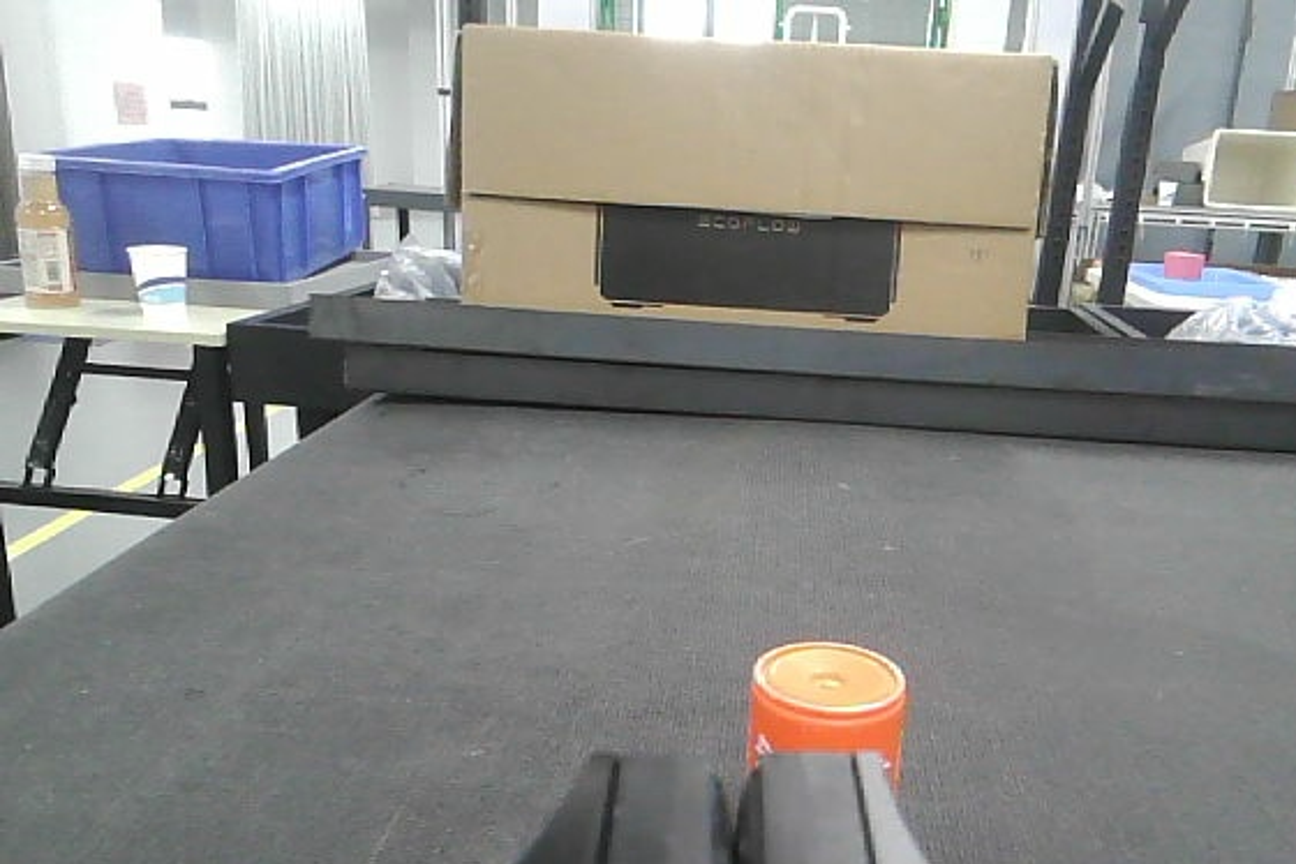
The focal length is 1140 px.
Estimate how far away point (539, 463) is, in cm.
79.2
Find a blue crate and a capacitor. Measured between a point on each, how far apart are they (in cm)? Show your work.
Blue crate: at (211, 206), depth ~ 140.9 cm
Capacitor: at (830, 705), depth ~ 32.4 cm
Gap across the image ~ 77.0 cm
Depth gap = 140.9 - 32.4 = 108.5 cm
Straight-line distance = sqrt(gap across the image**2 + depth gap**2) = sqrt(77.0**2 + 108.5**2) = 133.0 cm
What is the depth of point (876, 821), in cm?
9.6
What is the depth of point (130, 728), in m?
0.44
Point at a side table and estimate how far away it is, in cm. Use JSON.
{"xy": [93, 313], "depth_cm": 135.4}
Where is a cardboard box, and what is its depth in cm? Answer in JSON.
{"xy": [751, 188], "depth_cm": 88.2}
